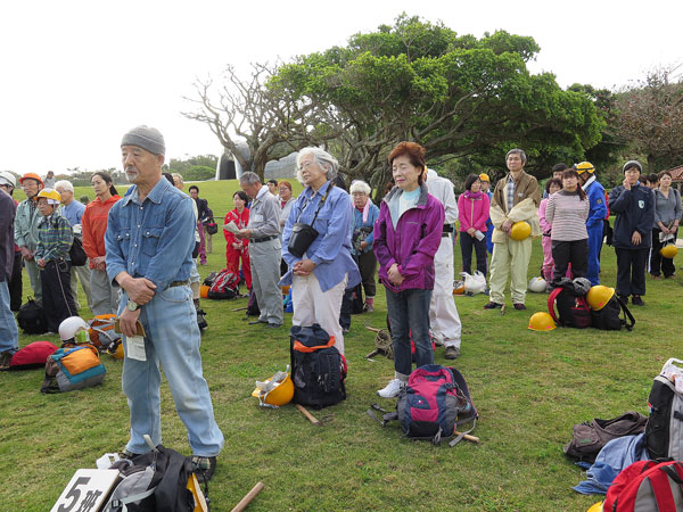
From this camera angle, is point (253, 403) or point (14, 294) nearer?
point (253, 403)

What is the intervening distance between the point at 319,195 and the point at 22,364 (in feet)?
12.7

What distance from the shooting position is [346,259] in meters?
4.50

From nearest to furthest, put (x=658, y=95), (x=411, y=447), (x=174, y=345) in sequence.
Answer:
(x=174, y=345) → (x=411, y=447) → (x=658, y=95)

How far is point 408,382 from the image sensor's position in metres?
3.83

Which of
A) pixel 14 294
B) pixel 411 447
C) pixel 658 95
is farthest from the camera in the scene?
pixel 658 95

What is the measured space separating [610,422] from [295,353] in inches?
97.0

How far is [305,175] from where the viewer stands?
14.4ft

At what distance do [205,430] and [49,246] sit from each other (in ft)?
15.6

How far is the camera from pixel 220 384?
4754mm

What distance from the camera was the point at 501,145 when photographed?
24.5 metres

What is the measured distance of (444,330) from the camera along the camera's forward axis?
539cm

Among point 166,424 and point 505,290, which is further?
point 505,290

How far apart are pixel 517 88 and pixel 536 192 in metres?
13.2

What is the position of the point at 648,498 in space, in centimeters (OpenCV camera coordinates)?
(140, 111, 215)

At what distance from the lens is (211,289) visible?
9195 millimetres

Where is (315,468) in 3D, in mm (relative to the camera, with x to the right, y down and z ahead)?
(-172, 1427, 3160)

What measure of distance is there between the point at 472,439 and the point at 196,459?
193cm

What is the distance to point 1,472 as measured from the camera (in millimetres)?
3221

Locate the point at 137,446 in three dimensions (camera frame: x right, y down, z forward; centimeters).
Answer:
(-132, 123, 304)

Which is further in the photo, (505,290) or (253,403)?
(505,290)

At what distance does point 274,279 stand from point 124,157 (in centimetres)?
423

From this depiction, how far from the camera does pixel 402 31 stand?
20578 mm
